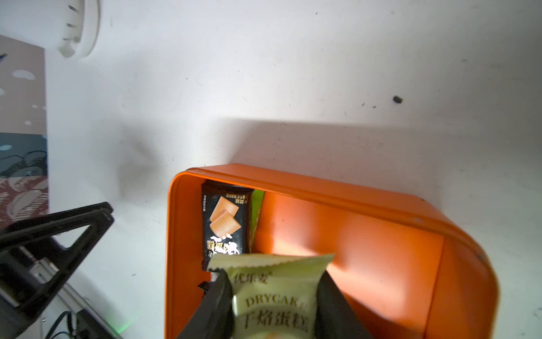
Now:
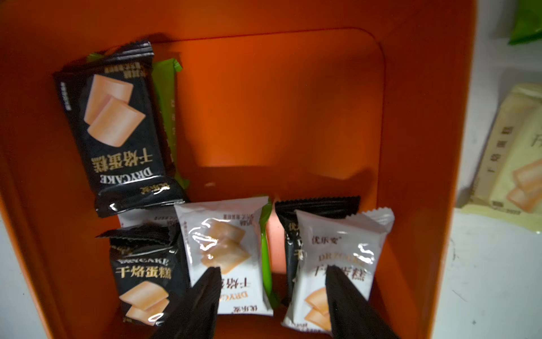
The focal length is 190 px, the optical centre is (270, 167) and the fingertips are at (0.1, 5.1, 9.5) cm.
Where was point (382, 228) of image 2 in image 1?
out of view
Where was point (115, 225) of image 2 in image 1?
[207, 275]
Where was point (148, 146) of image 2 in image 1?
[238, 243]
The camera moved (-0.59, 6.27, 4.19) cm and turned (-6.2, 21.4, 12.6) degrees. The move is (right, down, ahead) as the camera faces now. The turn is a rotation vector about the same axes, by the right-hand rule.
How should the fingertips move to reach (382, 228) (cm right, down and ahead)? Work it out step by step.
Match in image 1: out of view, so can't triangulate
Depth by eye ≈ 10.3 cm
Right of the camera ≈ 6.1 cm
Down from the camera ≈ 3.1 cm
From the fingertips = (right, down, depth) − fingertips = (6.1, 3.1, 10.3) − (0.1, 5.1, 9.5) = (6.0, -2.0, 0.8) cm
If I closed now, would that point be between the fingertips? no
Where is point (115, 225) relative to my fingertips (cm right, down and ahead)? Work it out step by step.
Match in image 1: (207, 275)
Lens distortion: small, but non-square pixels can throw off triangulation
Depth by eye ≈ 12.2 cm
Right of the camera ≈ -10.0 cm
Down from the camera ≈ 3.5 cm
From the fingertips = (right, down, depth) − fingertips = (-10.0, 3.5, 12.2) − (0.1, 5.1, 9.5) = (-10.1, -1.6, 2.7) cm
If I closed now, would that point be between the fingertips? no
